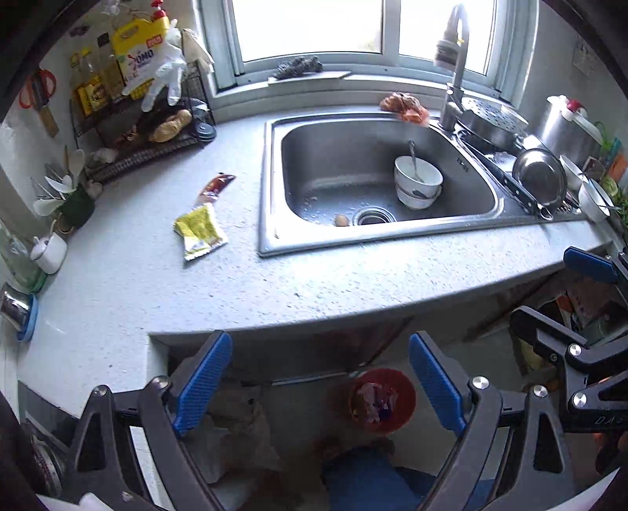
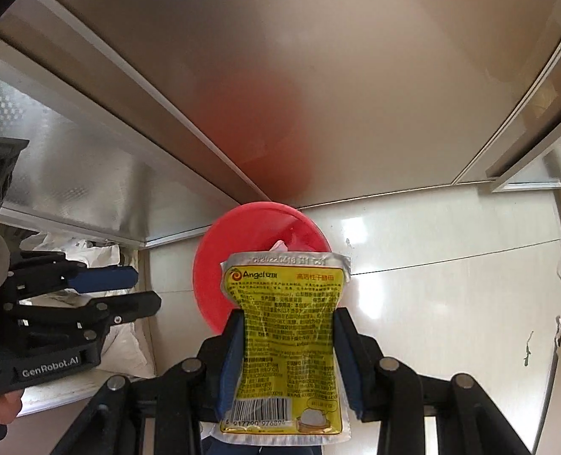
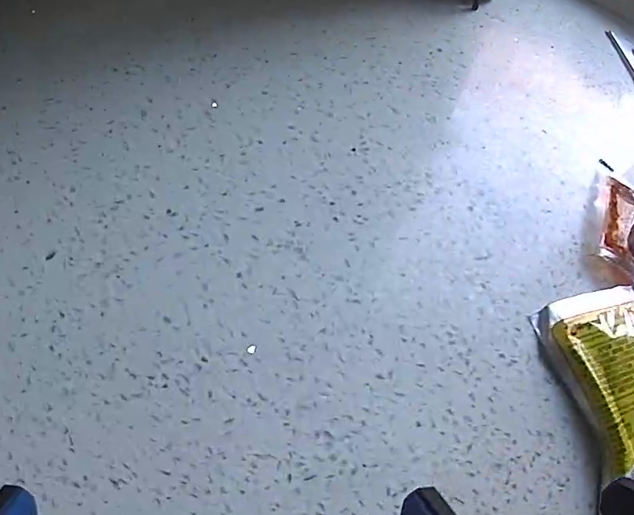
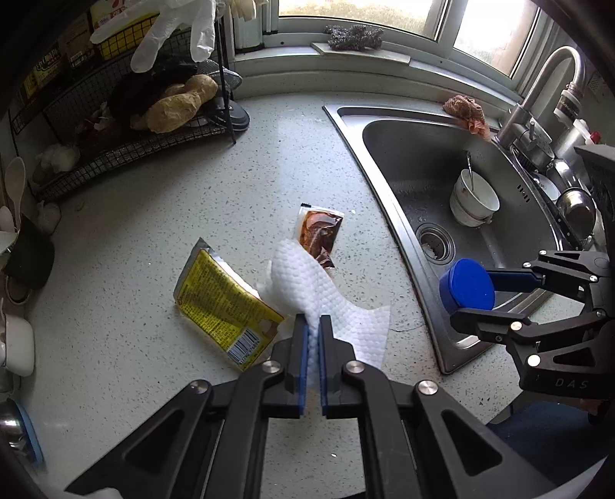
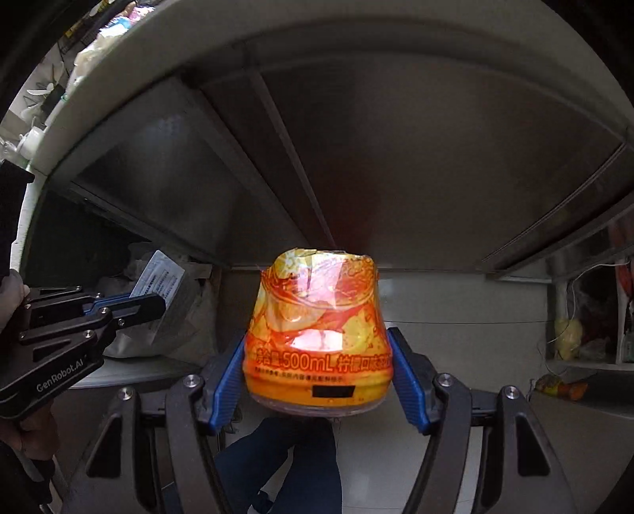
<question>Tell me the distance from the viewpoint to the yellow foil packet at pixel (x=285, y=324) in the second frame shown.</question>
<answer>approximately 105 mm</answer>
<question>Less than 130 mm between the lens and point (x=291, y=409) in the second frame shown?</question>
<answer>yes</answer>
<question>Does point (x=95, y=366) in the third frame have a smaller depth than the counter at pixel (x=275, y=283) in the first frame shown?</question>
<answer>yes</answer>
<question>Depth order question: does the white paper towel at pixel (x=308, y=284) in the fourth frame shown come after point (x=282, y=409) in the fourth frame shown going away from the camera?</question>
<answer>yes</answer>
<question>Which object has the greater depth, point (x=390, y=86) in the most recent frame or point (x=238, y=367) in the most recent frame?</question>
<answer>point (x=390, y=86) in the most recent frame</answer>
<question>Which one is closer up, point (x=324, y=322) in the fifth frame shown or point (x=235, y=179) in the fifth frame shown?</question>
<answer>point (x=324, y=322) in the fifth frame shown</answer>
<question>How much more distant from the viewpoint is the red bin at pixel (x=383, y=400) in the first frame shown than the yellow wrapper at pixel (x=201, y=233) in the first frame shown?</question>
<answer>approximately 451 mm</answer>
